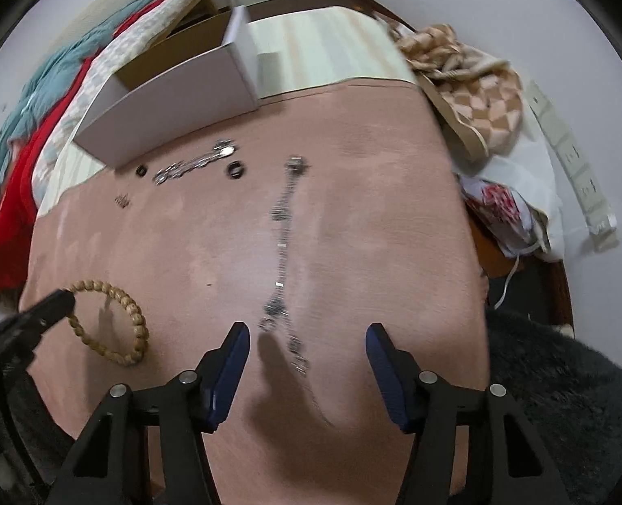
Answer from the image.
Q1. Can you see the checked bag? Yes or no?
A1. yes

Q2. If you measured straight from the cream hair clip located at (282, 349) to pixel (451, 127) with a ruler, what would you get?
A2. I can't tell, because I don't see any cream hair clip.

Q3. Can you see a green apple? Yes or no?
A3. no

